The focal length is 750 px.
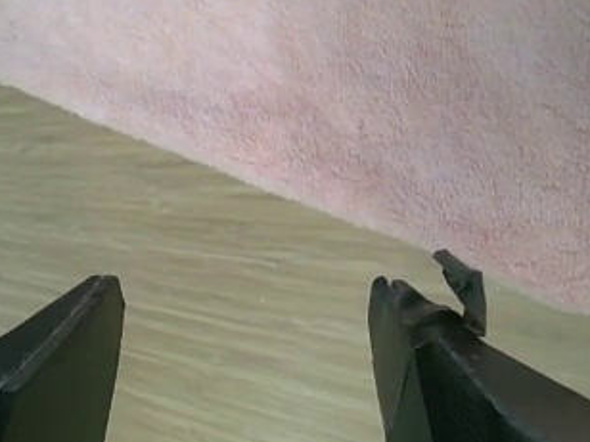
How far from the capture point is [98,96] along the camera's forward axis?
1.010ft

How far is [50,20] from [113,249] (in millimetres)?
125

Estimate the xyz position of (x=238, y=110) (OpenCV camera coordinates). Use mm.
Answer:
(-20, -40, 266)

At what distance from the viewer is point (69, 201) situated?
0.39 metres

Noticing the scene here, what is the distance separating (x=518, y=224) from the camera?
22.3 cm

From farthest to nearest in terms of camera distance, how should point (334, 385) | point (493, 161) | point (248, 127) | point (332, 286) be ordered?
point (334, 385), point (332, 286), point (248, 127), point (493, 161)

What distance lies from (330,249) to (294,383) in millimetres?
78

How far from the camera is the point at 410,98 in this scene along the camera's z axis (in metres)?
0.23

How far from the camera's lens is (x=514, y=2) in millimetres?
202

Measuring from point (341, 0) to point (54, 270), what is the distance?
27.3 centimetres

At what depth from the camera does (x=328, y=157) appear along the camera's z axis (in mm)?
251

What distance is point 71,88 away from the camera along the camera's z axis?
1.042 ft

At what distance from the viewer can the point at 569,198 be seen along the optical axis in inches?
8.46

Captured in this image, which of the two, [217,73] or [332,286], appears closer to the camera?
[217,73]

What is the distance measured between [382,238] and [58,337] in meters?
0.19

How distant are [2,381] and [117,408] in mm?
384

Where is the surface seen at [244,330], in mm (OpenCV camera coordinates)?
(-24, 50, 345)

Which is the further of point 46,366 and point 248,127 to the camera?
point 248,127

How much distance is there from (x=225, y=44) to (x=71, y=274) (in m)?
0.21

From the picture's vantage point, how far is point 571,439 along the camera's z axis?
69 millimetres

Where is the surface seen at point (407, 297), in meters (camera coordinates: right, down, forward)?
(0.018, 0.013, 0.125)

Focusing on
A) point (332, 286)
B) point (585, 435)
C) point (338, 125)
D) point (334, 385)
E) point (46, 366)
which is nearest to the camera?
point (585, 435)

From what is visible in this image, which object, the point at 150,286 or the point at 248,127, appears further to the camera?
the point at 150,286
